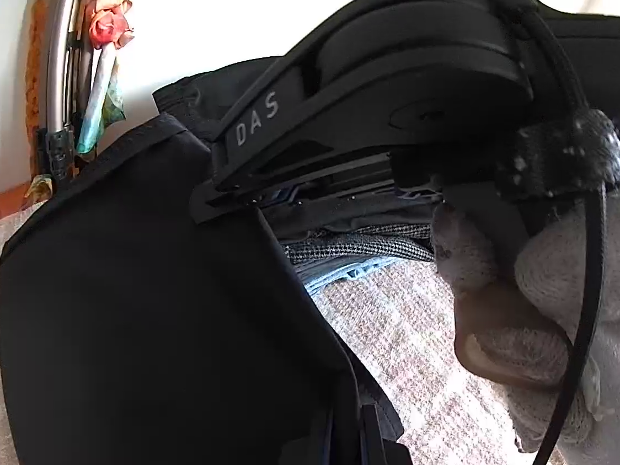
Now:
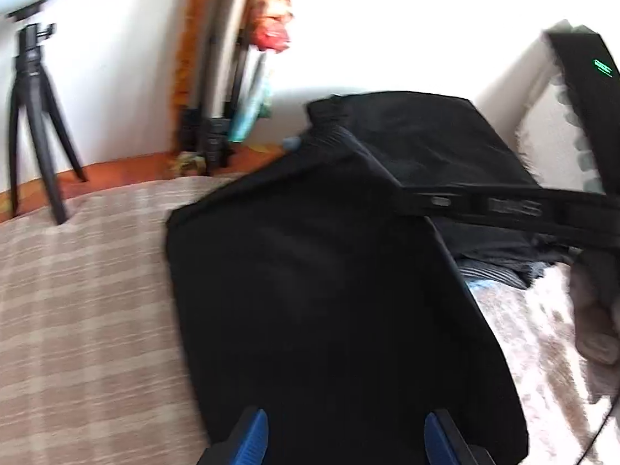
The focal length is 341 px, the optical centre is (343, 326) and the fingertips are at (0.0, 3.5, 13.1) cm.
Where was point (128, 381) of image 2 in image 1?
out of view
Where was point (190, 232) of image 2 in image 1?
[14, 267]
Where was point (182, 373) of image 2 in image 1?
[13, 430]
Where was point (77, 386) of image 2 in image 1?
out of view
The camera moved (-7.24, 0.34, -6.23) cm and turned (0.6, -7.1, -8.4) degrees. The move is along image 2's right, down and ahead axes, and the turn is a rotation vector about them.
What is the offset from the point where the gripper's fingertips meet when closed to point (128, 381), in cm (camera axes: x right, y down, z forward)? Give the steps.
Same point in image 1: out of view, so can't triangulate
Depth: about 18.3 cm
Right of the camera: about -13.7 cm
Down from the camera: about 3.5 cm
Offset = (right, down, depth) - fingertips = (-13.7, 3.5, 18.3) - (0.0, 3.5, 13.1) = (-13.7, 0.0, 5.2) cm
Is that point where the fingertips would close? no
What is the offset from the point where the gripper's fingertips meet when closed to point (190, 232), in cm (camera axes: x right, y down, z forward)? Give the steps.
Same point in image 1: (14, 267)
Lens distortion: too large to triangulate
Depth: about 21.8 cm
Right of the camera: about -10.9 cm
Down from the camera: about -6.7 cm
Offset = (right, down, depth) - fingertips = (-10.9, -6.7, 21.8) - (0.0, 3.5, 13.1) = (-10.9, -10.2, 8.7) cm
Is that point where the fingertips would close? no
